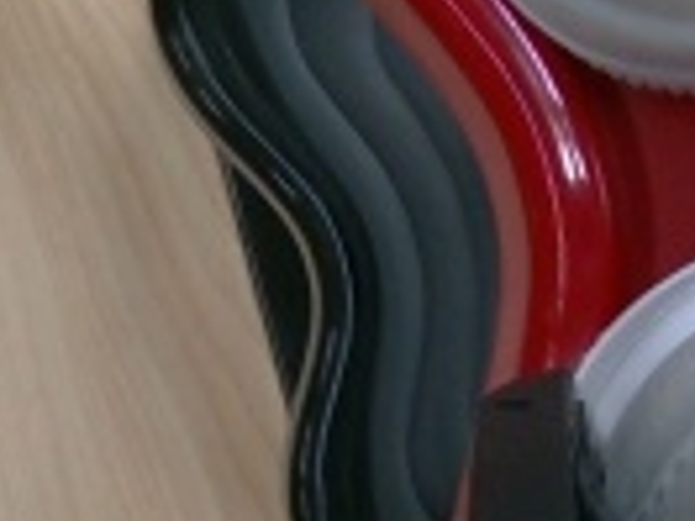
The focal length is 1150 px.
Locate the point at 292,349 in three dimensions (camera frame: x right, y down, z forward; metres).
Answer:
(-0.021, 0.037, 0.477)

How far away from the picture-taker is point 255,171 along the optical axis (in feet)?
1.251

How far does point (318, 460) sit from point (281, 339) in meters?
0.103

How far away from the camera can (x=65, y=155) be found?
0.473 m

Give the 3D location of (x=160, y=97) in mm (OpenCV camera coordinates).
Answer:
(-70, -63, 480)

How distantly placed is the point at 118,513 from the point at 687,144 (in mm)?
345

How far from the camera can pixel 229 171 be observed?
47.7cm

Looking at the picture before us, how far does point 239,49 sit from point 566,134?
22.1 cm

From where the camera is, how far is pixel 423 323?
0.385 meters

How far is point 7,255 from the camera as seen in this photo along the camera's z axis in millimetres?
467

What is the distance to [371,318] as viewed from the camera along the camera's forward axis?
1.255 feet

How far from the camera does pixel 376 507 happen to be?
0.382 m

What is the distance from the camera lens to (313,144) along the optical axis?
0.384 metres

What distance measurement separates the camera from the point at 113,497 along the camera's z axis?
1.527ft

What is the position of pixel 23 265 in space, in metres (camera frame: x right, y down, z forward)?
(-0.120, 0.004, 0.467)

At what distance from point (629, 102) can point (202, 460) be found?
1.077 feet

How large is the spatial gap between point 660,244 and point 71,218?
0.332 m
